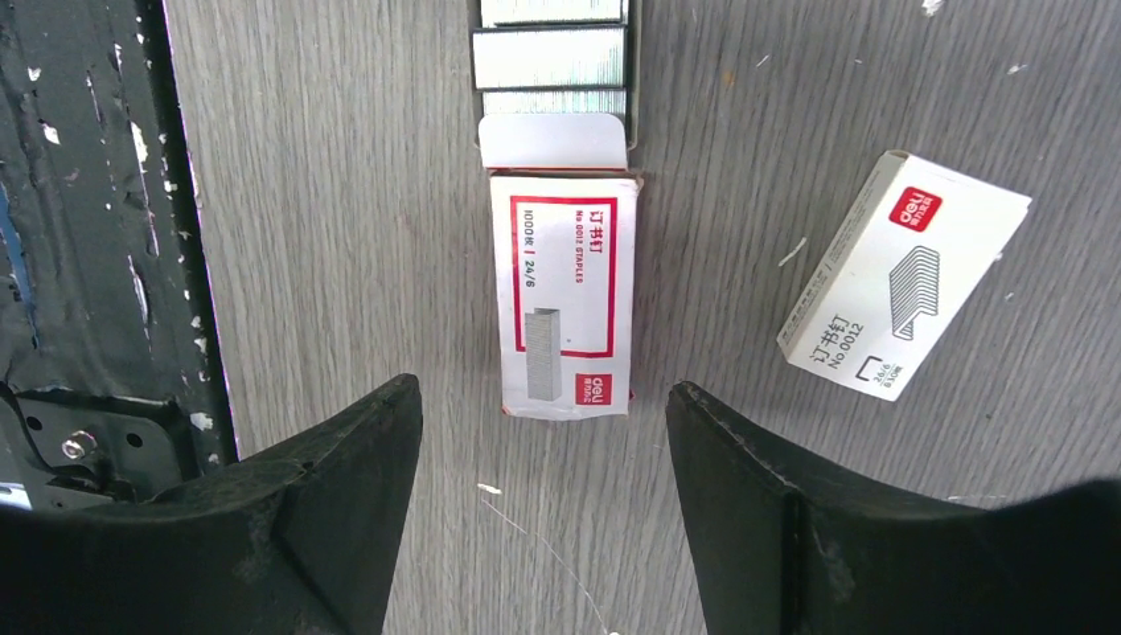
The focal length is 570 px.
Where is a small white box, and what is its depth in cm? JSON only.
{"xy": [932, 221], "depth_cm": 12.8}
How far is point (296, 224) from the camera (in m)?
0.17
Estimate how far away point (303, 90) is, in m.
0.15
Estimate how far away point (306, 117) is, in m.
0.16
